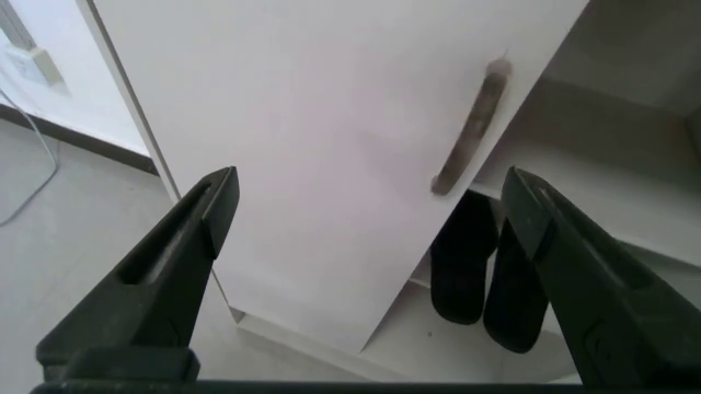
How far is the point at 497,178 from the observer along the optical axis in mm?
292

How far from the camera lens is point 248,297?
0.61 m

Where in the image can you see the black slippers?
[489, 273]
